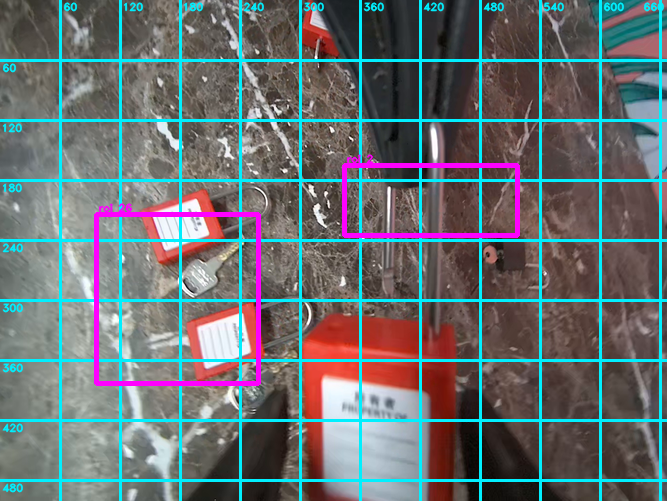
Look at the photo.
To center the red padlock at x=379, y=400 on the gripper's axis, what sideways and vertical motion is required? 3 mm right, 15 mm up
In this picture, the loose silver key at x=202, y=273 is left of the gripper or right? left
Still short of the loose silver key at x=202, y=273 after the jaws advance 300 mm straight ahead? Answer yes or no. no
